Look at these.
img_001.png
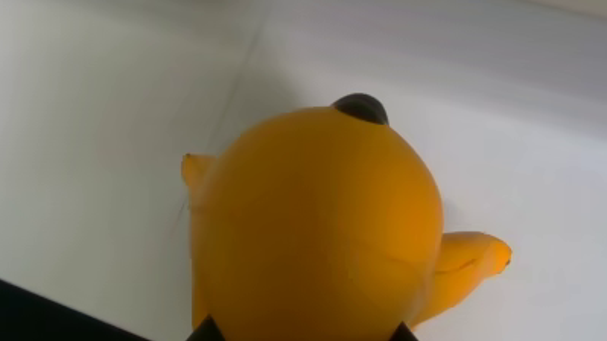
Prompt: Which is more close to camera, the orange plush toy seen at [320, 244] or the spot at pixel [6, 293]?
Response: the orange plush toy seen at [320, 244]

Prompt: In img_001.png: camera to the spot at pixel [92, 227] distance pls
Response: 0.202 meters

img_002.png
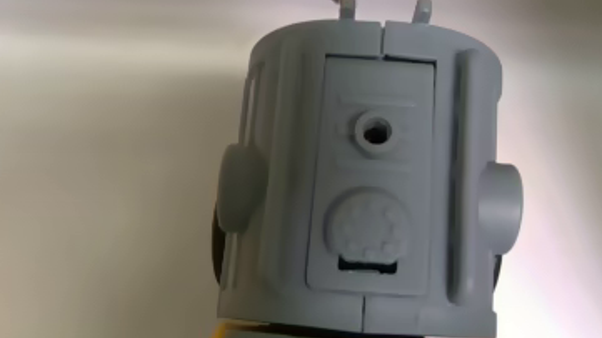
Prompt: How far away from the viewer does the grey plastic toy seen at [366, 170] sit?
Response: 0.084 meters

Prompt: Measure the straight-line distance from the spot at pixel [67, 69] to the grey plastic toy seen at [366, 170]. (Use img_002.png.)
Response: 0.143 meters

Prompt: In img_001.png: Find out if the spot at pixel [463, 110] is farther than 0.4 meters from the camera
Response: no

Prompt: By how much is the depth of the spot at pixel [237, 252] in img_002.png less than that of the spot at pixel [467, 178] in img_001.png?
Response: 0.114 meters

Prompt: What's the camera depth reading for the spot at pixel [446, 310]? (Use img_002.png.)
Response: 0.078 meters

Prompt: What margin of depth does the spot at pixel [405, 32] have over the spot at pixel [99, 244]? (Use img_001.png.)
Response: 0.032 meters

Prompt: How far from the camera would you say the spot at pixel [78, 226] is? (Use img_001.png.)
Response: 0.202 meters

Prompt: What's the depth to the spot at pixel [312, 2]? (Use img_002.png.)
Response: 0.205 meters

